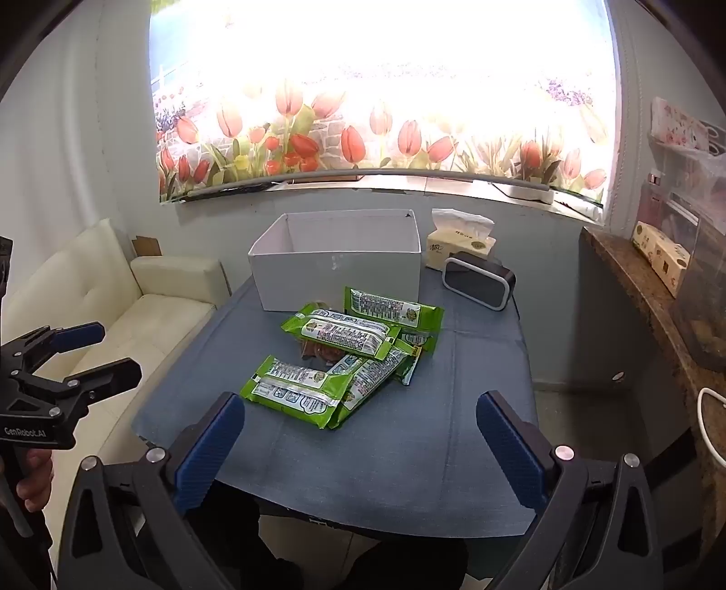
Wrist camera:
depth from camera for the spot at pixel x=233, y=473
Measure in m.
0.274 m
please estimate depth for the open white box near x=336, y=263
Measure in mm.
435 mm
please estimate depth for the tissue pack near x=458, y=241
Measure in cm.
53.1 cm
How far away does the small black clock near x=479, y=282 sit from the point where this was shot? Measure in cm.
47.3 cm
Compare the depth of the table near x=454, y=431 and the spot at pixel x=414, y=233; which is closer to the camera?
the table near x=454, y=431
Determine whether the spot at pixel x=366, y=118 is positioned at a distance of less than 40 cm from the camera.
no
